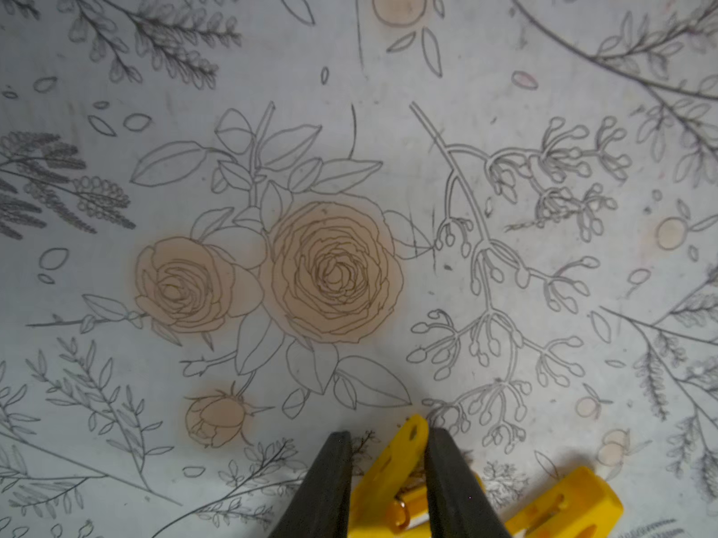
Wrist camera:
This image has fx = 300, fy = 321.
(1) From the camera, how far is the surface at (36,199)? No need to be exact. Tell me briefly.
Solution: 83 millimeters.
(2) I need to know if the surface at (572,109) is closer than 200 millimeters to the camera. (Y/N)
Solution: Y
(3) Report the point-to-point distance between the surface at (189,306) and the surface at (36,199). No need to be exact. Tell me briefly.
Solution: About 44 millimeters.
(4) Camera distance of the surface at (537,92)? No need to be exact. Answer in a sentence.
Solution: I'd estimate 72 millimeters.
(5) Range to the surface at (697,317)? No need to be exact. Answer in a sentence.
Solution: I'd estimate 81 millimeters.
